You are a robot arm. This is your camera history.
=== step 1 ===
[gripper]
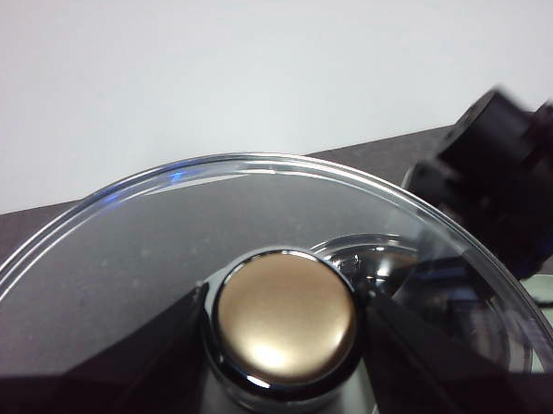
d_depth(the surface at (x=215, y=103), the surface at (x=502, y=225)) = 51.9 centimeters
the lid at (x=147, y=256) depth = 18.2 centimeters
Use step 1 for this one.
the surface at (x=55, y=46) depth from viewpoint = 66.5 centimeters
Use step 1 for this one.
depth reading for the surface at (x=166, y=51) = 72.1 centimeters
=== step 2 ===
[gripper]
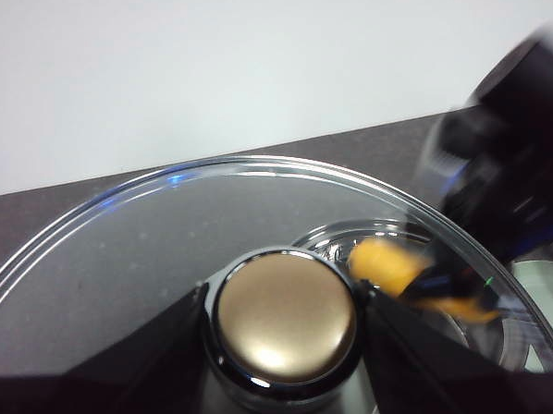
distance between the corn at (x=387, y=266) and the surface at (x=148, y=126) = 68.1 centimeters
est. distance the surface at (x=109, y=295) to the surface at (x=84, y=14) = 62.2 centimeters
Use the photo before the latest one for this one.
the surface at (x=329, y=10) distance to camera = 77.1 centimeters
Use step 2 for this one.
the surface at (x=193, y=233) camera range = 19.4 centimeters
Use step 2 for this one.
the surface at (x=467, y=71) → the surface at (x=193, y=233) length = 94.4 centimeters
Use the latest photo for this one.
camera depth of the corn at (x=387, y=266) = 20.1 centimeters
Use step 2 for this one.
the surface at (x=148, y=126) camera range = 78.9 centimeters
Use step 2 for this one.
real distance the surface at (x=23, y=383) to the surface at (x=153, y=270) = 13.0 centimeters
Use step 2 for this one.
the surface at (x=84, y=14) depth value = 65.4 centimeters
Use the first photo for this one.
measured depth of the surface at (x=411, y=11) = 82.0 centimeters
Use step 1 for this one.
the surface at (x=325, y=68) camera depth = 83.1 centimeters
